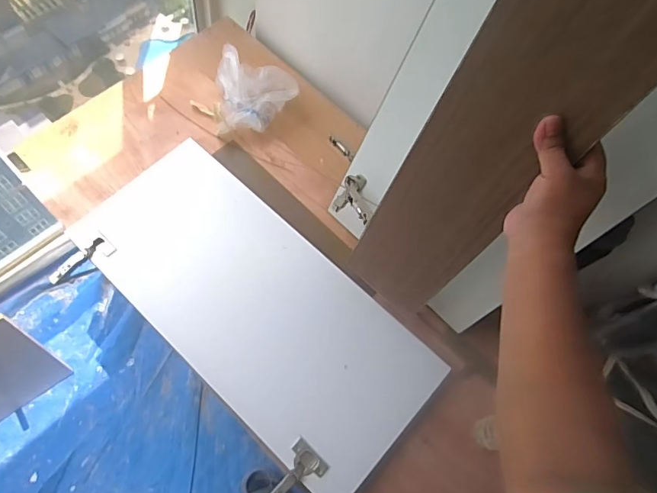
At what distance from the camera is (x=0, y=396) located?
1141 millimetres

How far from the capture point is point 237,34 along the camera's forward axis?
3.499ft

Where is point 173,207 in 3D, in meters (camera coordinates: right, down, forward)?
(-0.313, -0.078, 0.852)

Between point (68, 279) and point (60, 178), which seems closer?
point (60, 178)

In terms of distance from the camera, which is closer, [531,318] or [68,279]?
[531,318]

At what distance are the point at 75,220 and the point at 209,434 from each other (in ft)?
2.545

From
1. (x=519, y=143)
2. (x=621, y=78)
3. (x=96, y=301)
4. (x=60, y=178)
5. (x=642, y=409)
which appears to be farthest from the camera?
(x=96, y=301)

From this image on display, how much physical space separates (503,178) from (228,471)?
113.2 centimetres

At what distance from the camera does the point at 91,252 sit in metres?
0.766

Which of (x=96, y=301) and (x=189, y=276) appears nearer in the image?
(x=189, y=276)

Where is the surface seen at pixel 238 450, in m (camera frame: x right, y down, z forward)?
(-0.272, 0.608, 1.254)

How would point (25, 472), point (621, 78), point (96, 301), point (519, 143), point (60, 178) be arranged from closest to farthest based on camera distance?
1. point (621, 78)
2. point (519, 143)
3. point (60, 178)
4. point (25, 472)
5. point (96, 301)

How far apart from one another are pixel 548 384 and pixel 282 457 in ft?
1.451

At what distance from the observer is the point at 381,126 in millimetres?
732

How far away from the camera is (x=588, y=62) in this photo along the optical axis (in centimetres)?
41.4

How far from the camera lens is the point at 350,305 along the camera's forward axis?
2.595 ft

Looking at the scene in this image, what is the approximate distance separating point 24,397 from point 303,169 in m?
1.075

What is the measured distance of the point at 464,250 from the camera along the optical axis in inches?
24.52

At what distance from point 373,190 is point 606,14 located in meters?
0.443

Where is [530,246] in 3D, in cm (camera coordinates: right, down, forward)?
(19.4, 0.1, 44.9)

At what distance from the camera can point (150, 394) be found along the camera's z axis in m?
1.279

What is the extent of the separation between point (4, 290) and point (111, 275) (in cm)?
87.0

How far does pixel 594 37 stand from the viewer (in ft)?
1.314
